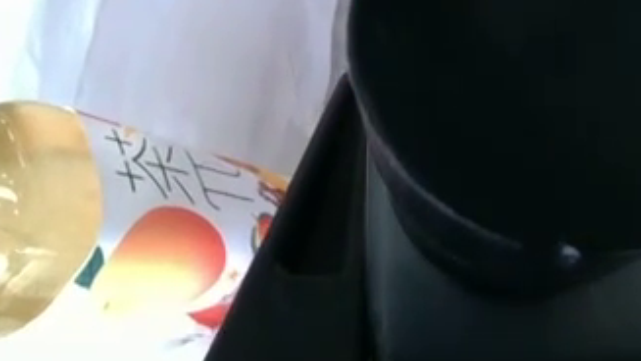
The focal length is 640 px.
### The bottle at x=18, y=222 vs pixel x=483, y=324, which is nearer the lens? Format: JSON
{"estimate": "pixel x=483, y=324"}

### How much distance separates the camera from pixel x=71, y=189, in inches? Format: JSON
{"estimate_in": 7.7}

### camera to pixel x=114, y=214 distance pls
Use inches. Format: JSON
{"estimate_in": 7.9}

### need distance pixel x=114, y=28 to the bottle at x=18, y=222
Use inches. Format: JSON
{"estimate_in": 5.9}

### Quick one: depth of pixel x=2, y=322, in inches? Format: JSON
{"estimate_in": 7.9}

